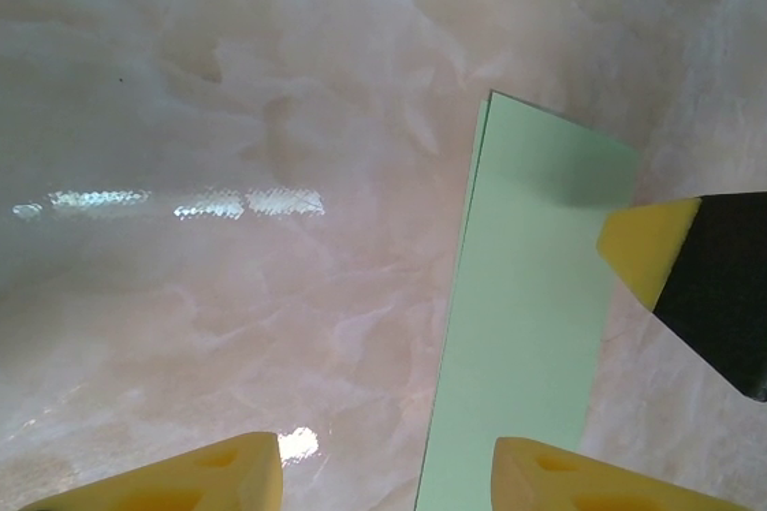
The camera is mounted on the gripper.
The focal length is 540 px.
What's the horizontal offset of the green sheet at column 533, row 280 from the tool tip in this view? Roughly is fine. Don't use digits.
Right six centimetres
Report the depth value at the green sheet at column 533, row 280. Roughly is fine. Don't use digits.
Twenty-one centimetres
